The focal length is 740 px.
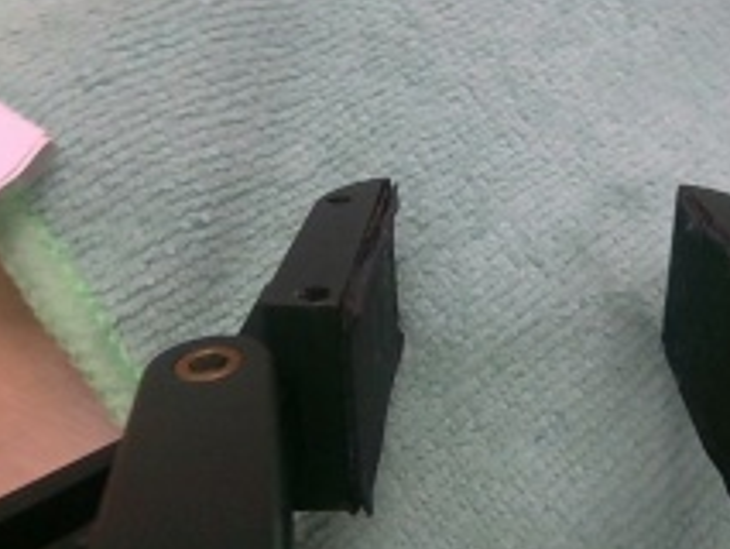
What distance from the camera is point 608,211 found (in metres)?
0.11

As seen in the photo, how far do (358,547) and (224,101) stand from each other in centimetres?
6.4

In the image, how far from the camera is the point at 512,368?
97 mm

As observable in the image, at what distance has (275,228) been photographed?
0.341 feet

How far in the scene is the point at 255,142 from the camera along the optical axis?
0.358 feet

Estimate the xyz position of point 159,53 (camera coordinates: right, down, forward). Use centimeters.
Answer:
(-2.9, -3.2, 11.2)

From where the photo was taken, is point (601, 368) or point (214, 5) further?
point (214, 5)

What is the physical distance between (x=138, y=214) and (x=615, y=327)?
0.07 metres

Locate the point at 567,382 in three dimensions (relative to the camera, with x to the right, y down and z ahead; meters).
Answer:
(0.027, 0.014, 0.096)

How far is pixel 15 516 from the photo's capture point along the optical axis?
68mm

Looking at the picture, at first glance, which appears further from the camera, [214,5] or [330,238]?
[214,5]

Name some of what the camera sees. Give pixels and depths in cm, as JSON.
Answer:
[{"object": "green cloth", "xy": [584, 36], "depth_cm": 12.8}]

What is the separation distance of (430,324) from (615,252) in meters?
0.03

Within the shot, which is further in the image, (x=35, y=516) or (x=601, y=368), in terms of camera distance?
(x=601, y=368)

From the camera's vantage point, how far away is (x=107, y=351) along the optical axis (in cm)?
10.0

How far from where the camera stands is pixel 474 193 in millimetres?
108

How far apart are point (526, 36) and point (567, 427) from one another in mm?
70

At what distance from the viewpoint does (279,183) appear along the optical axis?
0.11 m
